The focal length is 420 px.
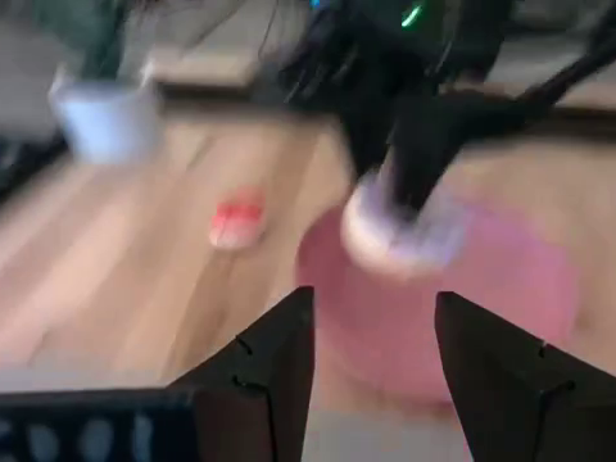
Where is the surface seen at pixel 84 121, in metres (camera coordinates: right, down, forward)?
(-0.224, -0.110, 0.437)

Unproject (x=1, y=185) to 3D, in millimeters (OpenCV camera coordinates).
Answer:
(-306, -46, 442)

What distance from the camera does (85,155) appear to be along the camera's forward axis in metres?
0.481

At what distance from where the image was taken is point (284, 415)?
0.068m

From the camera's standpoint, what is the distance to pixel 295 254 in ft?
1.147

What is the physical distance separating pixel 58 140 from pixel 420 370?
0.479 metres

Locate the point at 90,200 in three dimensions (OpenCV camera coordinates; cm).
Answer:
(-21.1, -2.9, 42.3)

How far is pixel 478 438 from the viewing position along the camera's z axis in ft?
0.262

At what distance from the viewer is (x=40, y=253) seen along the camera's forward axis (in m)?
0.371

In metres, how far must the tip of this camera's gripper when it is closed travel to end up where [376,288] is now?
0.201

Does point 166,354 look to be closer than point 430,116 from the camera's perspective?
No

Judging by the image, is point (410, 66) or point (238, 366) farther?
point (410, 66)

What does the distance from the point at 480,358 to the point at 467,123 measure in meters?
0.148

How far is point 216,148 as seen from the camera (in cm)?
48.9

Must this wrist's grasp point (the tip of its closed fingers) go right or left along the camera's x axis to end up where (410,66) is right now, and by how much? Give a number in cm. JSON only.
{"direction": "right", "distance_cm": 3.9}

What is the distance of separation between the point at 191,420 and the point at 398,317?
10.43 inches

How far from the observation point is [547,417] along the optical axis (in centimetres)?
5.8

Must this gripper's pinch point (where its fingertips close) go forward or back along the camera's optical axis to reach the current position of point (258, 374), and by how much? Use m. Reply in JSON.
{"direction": "back", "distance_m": 0.044}

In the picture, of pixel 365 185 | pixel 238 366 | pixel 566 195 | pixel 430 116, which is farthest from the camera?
pixel 566 195

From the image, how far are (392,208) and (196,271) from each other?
0.170m

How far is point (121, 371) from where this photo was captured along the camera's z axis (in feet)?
0.923

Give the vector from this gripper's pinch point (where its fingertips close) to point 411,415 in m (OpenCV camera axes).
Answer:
(0.043, 0.091, 0.138)

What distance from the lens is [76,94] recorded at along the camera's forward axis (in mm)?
418

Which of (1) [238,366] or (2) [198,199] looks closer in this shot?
(1) [238,366]

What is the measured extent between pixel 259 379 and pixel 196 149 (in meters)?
0.457

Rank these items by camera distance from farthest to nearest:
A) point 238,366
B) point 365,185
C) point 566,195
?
point 566,195
point 365,185
point 238,366

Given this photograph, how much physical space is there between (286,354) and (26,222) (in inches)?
16.46
